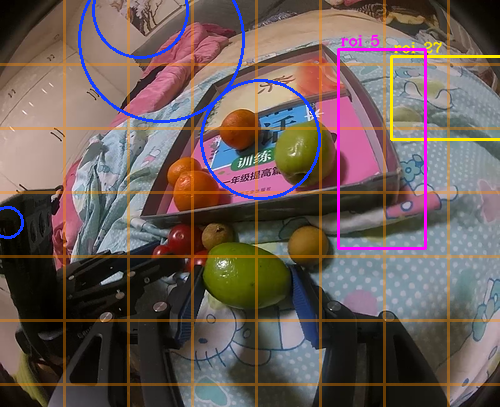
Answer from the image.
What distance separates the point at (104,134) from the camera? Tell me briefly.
0.439 meters or so.
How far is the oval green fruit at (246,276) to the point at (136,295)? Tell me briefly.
Looks like 0.089 meters.
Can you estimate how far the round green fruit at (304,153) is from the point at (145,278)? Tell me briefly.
About 0.145 meters apart.
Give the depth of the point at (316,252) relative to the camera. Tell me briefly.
0.103 meters, roughly.
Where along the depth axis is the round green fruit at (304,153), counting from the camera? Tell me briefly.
About 0.103 meters.
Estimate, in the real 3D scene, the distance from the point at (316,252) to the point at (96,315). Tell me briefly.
Approximately 0.143 meters.
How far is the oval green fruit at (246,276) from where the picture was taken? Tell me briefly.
I'd say 0.097 meters.
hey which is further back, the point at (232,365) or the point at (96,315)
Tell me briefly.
My answer is the point at (232,365).
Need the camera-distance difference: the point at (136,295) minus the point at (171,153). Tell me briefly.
Roughly -0.106 meters.
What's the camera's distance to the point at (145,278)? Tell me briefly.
Approximately 0.131 meters.
